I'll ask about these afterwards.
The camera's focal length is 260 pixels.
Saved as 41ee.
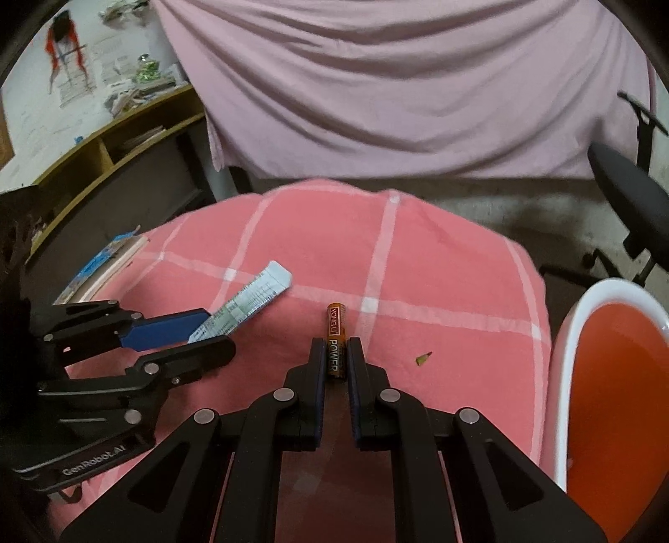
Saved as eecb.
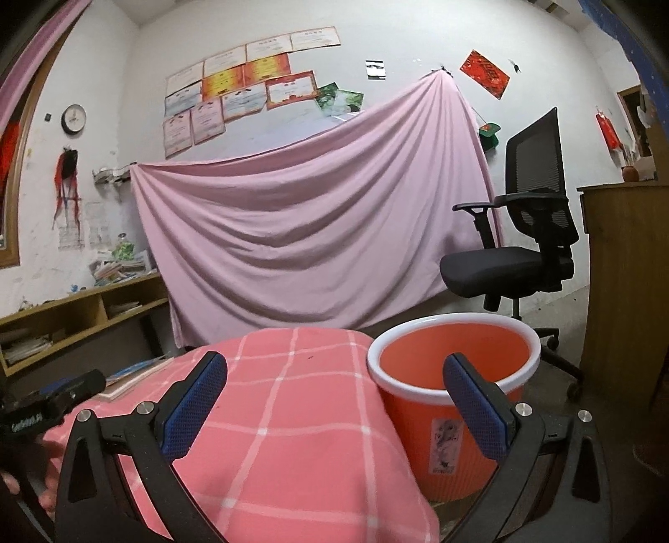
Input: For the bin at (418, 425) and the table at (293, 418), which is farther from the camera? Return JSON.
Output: {"estimate": "bin"}
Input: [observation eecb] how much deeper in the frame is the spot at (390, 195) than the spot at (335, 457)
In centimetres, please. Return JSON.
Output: {"estimate_cm": 96.5}
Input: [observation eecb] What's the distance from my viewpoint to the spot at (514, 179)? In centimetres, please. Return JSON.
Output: {"estimate_cm": 81.9}
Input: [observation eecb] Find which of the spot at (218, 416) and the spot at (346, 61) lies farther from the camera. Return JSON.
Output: {"estimate": "spot at (346, 61)"}
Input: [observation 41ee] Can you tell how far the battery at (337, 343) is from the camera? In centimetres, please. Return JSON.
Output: {"estimate_cm": 12.4}
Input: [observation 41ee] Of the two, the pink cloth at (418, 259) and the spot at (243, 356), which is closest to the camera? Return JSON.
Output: {"estimate": "spot at (243, 356)"}
